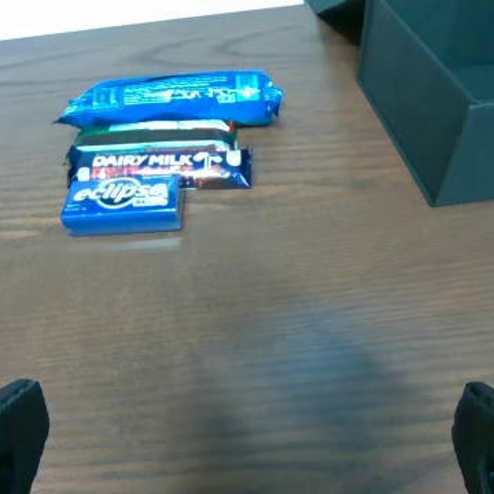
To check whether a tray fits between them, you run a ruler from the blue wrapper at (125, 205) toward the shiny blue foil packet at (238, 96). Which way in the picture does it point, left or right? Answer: right
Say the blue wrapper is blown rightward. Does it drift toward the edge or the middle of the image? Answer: the middle
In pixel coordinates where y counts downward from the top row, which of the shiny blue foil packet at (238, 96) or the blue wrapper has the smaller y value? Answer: the shiny blue foil packet
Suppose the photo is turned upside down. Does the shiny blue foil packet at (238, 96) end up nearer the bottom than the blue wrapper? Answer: yes
